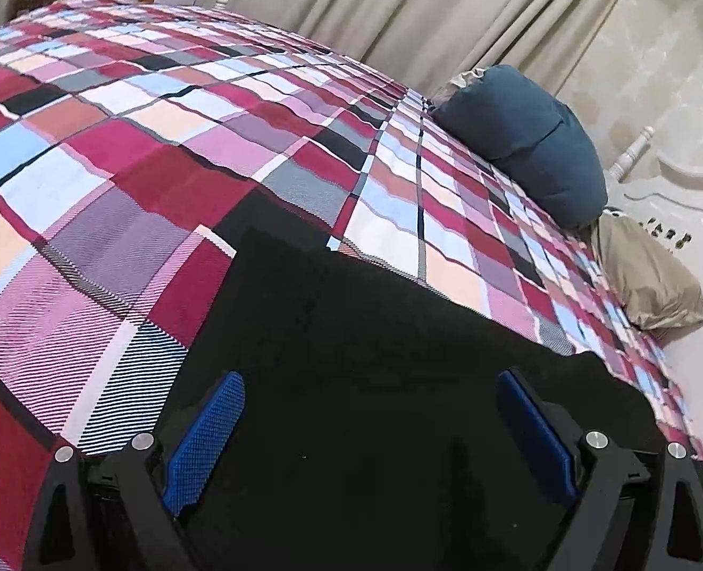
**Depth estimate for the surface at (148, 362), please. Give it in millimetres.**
101 mm

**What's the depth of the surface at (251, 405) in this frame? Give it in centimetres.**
10.8 cm

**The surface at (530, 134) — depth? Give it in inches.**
24.5 in

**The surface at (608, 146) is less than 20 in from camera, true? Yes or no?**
no

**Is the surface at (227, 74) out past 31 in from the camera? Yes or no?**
no

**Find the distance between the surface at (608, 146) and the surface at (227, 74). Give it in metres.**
1.568 m

